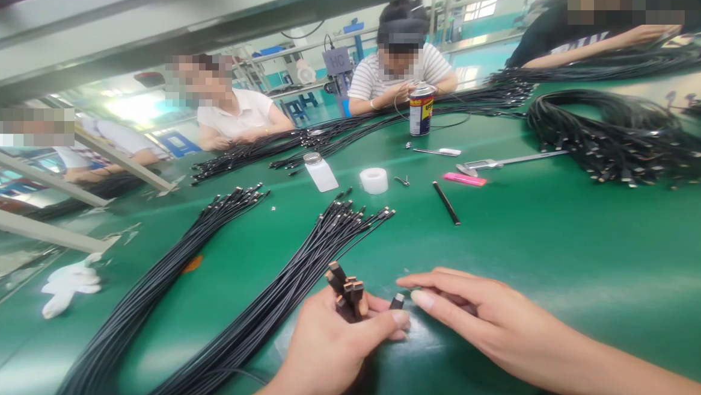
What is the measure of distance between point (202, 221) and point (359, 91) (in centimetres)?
106.5

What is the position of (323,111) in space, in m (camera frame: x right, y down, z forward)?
(-0.731, -3.069, 5.153)

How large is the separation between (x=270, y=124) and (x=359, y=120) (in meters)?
0.52

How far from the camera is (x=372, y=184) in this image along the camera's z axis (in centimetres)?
44.2

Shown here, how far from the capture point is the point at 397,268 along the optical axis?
0.30m

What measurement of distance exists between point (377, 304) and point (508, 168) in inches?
18.99

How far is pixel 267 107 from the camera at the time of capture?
101.3 cm

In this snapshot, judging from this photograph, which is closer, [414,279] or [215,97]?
[414,279]

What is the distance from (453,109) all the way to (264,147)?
83.5 centimetres

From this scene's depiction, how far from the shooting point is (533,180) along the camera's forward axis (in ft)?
1.33

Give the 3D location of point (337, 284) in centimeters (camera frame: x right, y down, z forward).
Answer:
(-1.2, 10.9, 17.9)

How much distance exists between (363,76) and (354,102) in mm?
165

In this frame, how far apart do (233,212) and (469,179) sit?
23.47 inches

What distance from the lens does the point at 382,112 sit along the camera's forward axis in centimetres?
93.9

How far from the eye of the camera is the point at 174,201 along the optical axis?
66.2 centimetres

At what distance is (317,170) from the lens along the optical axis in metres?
0.47

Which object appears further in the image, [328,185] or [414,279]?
[328,185]

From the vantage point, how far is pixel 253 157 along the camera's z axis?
0.80m

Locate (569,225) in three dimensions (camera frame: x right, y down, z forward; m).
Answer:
(0.341, 0.059, 0.305)

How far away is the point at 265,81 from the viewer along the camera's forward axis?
296.1cm

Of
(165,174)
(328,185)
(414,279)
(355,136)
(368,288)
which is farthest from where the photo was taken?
(165,174)

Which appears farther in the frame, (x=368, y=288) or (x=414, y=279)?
(x=368, y=288)

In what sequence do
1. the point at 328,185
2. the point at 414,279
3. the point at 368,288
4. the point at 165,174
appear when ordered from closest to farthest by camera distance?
the point at 414,279 → the point at 368,288 → the point at 328,185 → the point at 165,174
